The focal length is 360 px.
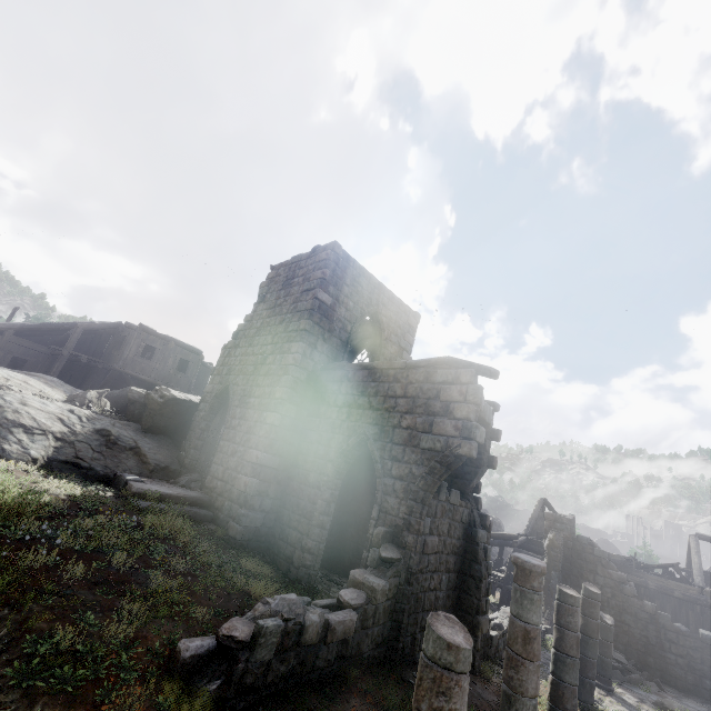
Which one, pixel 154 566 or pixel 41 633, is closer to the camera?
pixel 41 633

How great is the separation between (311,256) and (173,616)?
1172cm

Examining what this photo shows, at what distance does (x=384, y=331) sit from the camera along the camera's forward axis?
1504 centimetres

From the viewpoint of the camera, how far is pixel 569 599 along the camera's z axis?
27.8ft

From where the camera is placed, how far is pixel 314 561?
9.51 metres

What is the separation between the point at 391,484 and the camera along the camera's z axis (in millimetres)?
8758

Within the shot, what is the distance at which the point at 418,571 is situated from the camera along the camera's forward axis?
8219 mm

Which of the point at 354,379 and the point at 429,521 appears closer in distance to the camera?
the point at 429,521

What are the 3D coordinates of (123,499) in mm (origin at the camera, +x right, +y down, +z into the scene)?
(-6399, 3974, 9820)

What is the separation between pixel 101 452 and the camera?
12.4 meters

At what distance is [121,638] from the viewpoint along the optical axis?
4781 mm

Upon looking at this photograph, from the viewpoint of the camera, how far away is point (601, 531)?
65.4 metres

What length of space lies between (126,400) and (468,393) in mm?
17294

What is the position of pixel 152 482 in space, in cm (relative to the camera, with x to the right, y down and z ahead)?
(-678, 425, 1189)

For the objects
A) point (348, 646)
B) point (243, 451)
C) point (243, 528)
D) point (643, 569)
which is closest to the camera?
point (348, 646)

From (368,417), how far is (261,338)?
612 cm

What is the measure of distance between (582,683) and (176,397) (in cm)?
1657

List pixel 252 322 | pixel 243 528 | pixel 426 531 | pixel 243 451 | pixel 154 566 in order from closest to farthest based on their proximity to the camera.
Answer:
pixel 154 566 < pixel 426 531 < pixel 243 528 < pixel 243 451 < pixel 252 322

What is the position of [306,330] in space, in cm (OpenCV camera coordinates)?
(-169, -86, 1217)

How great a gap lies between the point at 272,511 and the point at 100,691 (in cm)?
694

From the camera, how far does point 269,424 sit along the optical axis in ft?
37.0

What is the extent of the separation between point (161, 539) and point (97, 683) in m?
4.44

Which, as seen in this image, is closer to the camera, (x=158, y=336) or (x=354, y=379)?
(x=354, y=379)
